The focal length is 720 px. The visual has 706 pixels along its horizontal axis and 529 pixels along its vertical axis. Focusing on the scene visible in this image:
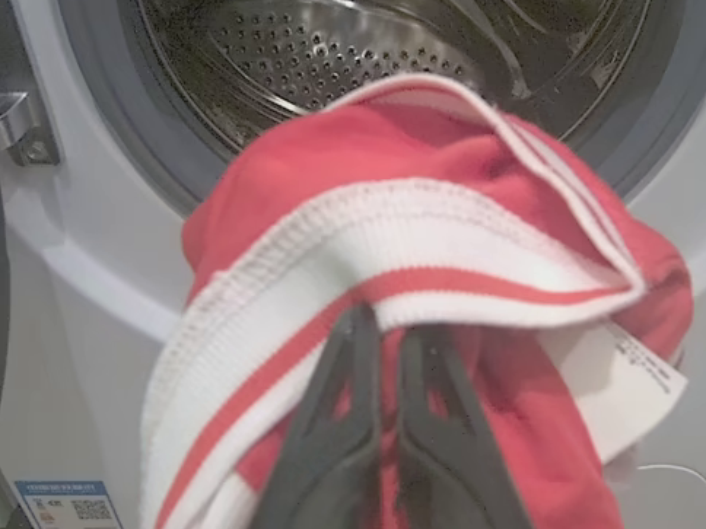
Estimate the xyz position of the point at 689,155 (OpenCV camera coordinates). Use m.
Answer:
(0.191, -0.062, 0.395)

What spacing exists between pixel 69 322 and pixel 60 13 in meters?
0.193

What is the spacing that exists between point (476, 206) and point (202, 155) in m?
0.331

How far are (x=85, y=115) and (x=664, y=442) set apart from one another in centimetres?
44.8

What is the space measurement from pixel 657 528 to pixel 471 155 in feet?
1.921

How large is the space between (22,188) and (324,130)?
349 mm

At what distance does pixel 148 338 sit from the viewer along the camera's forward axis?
1.533ft

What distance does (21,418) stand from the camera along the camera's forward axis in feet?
1.714

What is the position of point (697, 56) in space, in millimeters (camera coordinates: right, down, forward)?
(178, -108, 357)

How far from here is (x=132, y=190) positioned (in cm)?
41.9

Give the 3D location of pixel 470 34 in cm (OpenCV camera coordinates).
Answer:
(12.1, -24.0, 73.5)

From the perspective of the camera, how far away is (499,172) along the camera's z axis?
12.1cm

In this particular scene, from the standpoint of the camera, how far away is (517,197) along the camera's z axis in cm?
11.7

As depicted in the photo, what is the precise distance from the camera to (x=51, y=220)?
43.2 cm

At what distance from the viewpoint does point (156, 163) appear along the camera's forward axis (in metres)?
0.407

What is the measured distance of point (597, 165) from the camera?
0.408 metres

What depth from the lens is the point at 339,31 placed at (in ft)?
2.454

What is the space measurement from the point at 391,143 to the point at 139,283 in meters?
0.369
